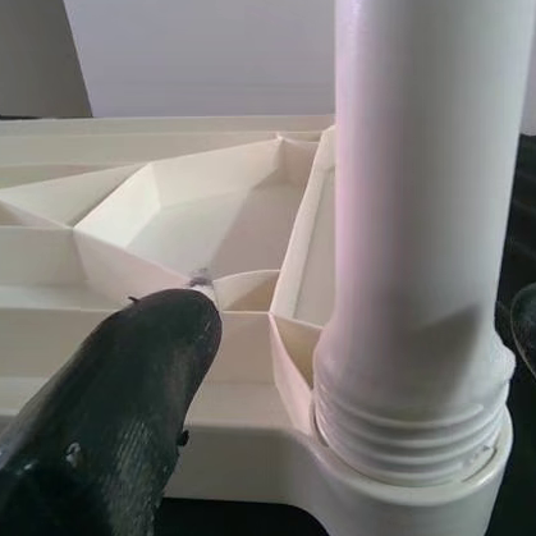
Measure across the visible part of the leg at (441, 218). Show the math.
True span: about 3.1 cm
Edges: (336, 213), (506, 222)
Span in the image = sqrt((506 - 336)^2 + (222 - 213)^2) = 170 px
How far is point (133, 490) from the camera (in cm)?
6.4
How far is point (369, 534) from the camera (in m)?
0.12
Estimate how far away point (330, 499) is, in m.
0.12
